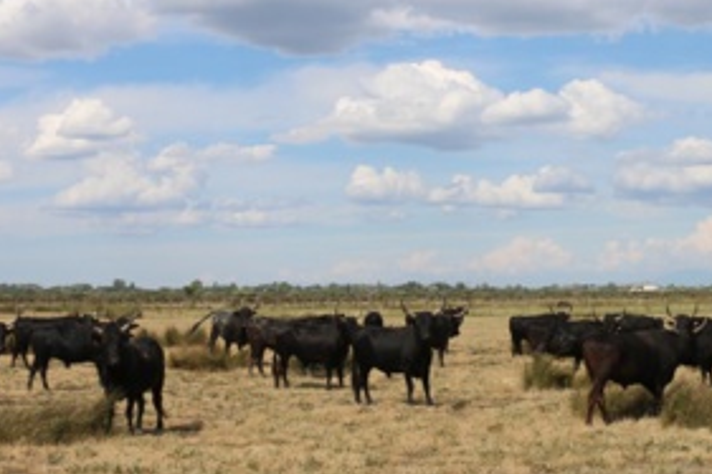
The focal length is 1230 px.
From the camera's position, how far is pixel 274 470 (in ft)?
63.9

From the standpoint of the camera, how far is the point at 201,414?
2771cm

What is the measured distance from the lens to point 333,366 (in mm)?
35220

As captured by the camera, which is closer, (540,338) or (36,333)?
(36,333)

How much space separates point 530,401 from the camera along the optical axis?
95.0 ft

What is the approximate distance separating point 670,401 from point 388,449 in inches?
252

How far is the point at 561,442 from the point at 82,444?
8.51 m

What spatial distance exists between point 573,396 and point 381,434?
499 centimetres

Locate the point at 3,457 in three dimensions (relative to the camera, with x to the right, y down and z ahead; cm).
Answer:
(-576, 364, 2101)

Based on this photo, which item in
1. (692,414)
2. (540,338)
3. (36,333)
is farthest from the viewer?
(540,338)

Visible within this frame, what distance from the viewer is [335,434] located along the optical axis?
77.2 feet

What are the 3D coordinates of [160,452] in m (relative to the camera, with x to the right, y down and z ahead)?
(-3.29, 3.68, 21.47)

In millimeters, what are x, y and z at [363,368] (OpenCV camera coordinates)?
(219, 3204, 30033)

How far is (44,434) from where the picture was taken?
2263 cm

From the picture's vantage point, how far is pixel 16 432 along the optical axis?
878 inches

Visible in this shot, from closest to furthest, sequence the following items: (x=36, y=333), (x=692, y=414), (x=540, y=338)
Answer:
(x=692, y=414) < (x=36, y=333) < (x=540, y=338)

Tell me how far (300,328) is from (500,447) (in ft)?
45.5

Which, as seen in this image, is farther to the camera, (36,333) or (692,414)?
(36,333)

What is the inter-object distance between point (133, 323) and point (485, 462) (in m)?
10.7

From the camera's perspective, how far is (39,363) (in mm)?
33904

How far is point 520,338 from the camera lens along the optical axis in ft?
141

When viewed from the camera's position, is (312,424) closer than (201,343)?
Yes

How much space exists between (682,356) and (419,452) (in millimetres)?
11493
